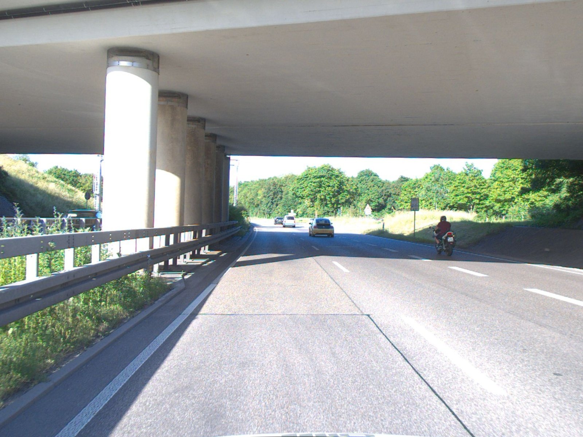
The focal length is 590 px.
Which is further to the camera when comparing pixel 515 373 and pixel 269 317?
pixel 269 317

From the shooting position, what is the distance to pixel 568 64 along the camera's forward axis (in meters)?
14.0

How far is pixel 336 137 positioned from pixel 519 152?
10.3 metres

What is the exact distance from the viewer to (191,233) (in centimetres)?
2028

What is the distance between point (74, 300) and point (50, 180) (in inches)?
2867

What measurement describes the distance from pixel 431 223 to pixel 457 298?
4503cm

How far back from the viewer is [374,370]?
609 cm

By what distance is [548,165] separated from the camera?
125ft

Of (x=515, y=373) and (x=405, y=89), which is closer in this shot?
(x=515, y=373)

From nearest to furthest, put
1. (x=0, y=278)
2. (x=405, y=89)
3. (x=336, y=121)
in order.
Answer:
(x=0, y=278) → (x=405, y=89) → (x=336, y=121)

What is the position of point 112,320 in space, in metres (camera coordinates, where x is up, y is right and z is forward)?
(-1.32, -2.43, 8.01)

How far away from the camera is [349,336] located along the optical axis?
308 inches

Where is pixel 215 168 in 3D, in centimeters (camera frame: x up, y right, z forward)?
(250, -399, 3075)

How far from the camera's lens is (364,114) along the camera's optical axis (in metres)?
22.1

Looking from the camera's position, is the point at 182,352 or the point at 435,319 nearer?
the point at 182,352

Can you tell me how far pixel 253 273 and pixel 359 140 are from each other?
14.4 m

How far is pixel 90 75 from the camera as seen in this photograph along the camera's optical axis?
17.7 m

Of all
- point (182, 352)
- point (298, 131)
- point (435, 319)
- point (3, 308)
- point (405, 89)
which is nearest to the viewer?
point (3, 308)

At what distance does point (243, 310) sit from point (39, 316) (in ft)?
12.7

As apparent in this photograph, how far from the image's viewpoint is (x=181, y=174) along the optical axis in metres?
20.1

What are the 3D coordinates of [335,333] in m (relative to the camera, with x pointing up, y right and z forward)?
(-1.50, 0.60, 8.06)

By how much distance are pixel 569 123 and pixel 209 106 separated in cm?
1362

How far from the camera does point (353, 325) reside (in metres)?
8.76
